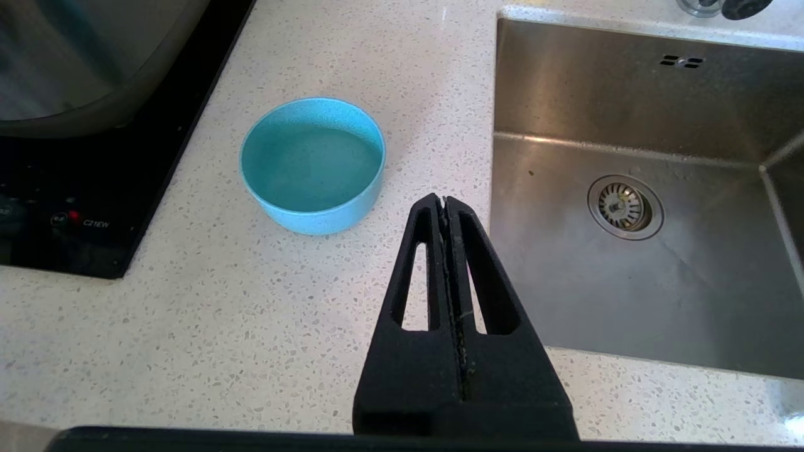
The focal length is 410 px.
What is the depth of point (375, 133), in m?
0.359
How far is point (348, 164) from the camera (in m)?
0.380
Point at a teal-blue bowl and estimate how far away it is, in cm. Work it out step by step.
Position in the image: (311, 163)
Edge pixels: (239, 166), (384, 166)
Span in pixels = 384 - 239 = 145 px
Real span: about 12.4 cm
Distance = focal length * real span / span in pixels = 410 * 12.4 / 145 = 35.1 cm
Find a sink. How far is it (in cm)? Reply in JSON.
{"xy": [628, 200], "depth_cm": 50.7}
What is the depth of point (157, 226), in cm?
36.1
